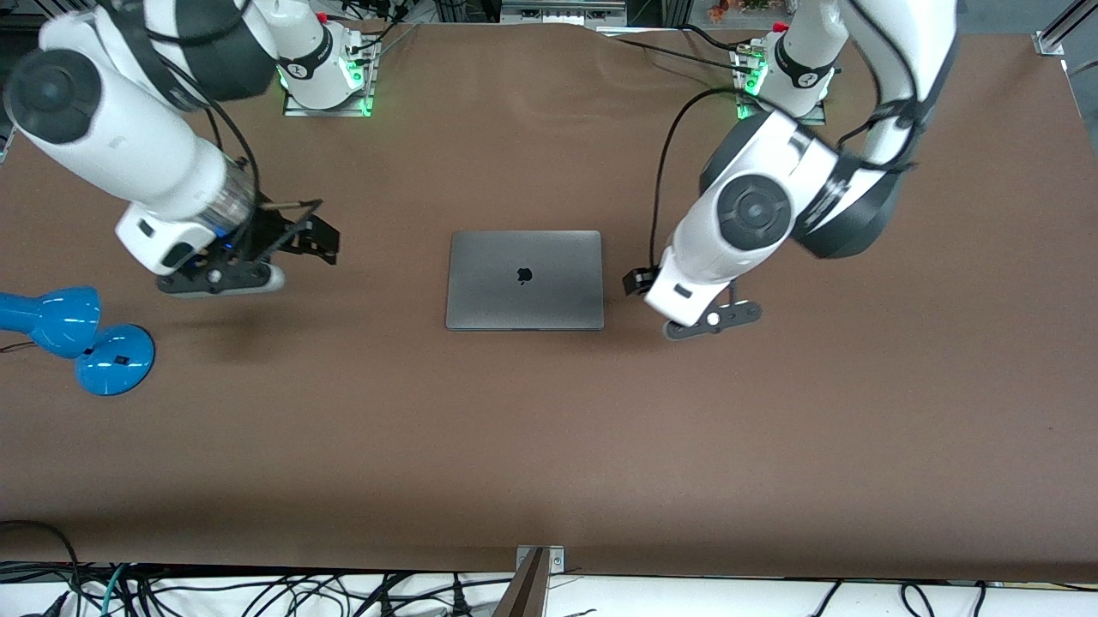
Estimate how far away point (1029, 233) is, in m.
1.164
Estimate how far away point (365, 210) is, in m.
1.177
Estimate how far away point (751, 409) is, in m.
1.043
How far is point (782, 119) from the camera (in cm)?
54.2
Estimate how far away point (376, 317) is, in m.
1.102
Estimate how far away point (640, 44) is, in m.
1.286
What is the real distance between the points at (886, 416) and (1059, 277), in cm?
49.1
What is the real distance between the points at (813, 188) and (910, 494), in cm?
75.2
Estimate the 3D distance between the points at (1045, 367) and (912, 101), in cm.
85.6
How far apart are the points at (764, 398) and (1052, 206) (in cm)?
78.0
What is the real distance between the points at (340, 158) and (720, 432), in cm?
96.7
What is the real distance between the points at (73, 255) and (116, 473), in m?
0.470
